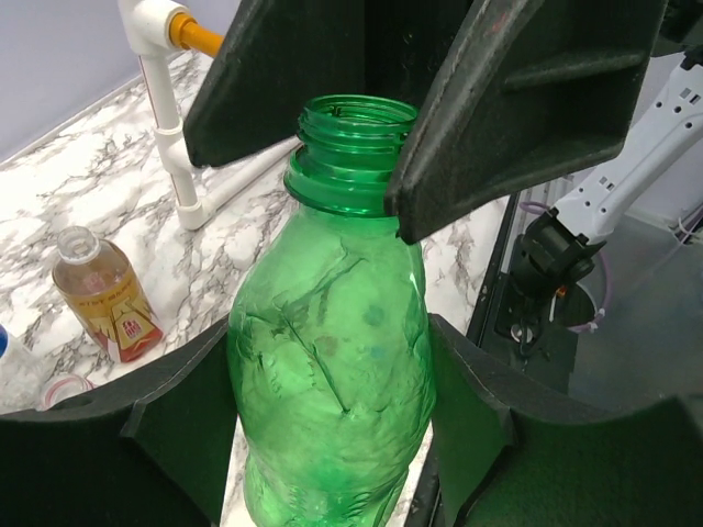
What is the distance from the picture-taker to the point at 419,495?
1.486 feet

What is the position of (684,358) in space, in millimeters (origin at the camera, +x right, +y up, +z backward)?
(471, -128, -608)

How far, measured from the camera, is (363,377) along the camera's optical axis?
0.349 feet

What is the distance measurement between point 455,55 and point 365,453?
0.096 metres

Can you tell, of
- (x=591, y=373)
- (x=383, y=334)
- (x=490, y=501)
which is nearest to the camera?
(x=490, y=501)

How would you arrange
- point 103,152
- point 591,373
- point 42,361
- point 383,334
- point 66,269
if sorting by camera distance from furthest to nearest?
1. point 103,152
2. point 591,373
3. point 42,361
4. point 66,269
5. point 383,334

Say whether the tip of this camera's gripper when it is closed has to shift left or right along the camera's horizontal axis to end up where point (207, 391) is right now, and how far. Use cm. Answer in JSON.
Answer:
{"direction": "left", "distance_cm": 2.9}

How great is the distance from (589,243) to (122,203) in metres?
0.626

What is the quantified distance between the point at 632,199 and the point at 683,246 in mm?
402

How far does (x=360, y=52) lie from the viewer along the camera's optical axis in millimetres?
154

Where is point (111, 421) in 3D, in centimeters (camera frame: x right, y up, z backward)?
(-3.7, -2.3, -6.5)

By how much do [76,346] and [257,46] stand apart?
1.622 feet

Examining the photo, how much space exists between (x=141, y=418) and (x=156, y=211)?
61.5cm

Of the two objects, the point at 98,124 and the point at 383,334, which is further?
the point at 98,124

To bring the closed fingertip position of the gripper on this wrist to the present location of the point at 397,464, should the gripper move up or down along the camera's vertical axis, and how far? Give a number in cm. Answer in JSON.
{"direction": "down", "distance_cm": 3.7}

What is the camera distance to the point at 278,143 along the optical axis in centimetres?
14.0

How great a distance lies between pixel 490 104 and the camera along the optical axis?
83 millimetres

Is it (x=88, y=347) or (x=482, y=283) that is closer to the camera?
(x=88, y=347)

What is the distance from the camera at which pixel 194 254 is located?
0.588 metres

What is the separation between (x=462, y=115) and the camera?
0.076 meters

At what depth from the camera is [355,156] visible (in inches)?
3.33

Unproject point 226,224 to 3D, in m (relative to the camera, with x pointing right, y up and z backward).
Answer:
(-0.187, 0.065, -0.627)

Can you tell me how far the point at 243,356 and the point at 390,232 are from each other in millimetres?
51

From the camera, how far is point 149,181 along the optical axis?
2.145ft

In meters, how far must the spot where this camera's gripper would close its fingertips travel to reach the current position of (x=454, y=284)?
0.502

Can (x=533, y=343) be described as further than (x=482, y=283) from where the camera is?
No

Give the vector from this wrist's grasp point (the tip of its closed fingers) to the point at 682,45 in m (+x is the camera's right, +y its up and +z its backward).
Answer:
(0.171, 0.131, -0.065)
